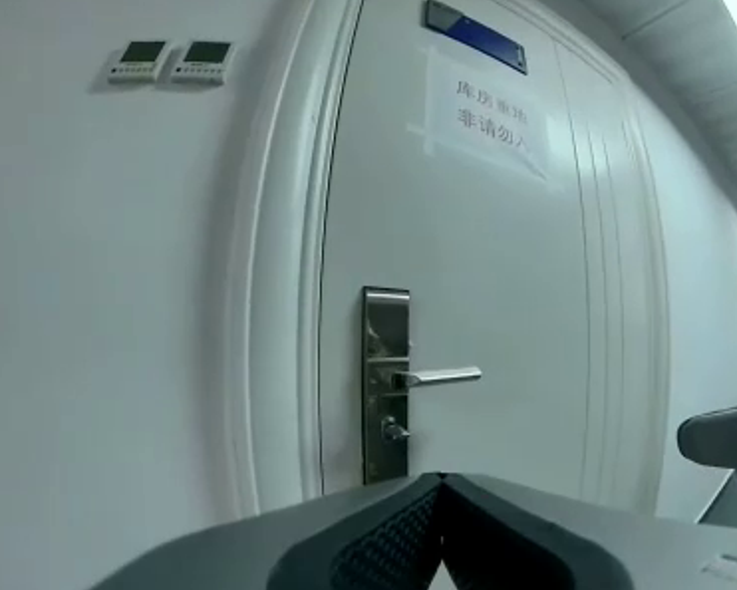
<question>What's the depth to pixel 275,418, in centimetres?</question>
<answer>36.1 centimetres</answer>
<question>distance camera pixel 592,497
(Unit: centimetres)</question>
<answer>49.0 centimetres</answer>
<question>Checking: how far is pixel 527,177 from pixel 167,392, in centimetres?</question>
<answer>69.8 centimetres</answer>
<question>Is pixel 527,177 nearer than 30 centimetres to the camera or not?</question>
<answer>no</answer>
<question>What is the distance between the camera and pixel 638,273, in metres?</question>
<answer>0.621 metres</answer>
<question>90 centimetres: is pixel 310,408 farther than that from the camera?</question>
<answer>no</answer>
